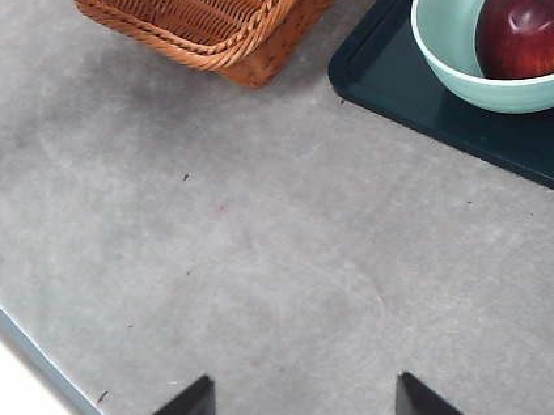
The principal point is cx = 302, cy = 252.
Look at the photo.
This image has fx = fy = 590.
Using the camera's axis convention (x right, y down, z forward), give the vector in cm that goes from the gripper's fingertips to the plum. [11.7, -14.7, 18.1]
